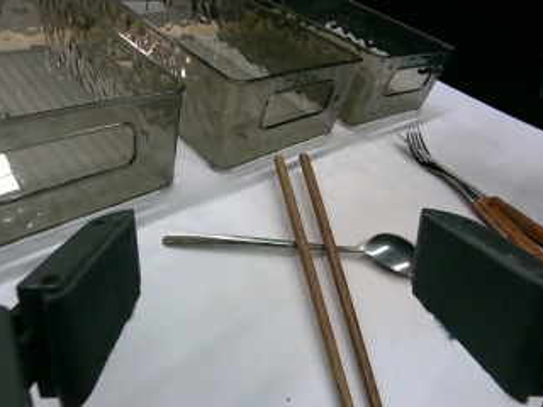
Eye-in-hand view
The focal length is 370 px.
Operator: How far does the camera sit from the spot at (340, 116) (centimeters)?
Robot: I'd estimate 39.7cm.
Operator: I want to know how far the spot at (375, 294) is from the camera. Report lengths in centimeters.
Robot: Estimated at 23.5cm.
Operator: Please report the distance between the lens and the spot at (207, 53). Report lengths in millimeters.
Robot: Somewhere near 463mm.
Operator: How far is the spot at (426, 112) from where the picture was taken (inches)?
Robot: Depth: 18.8in.
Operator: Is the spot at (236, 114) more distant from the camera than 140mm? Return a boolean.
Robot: true
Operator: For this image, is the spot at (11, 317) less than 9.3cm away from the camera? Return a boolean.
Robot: true
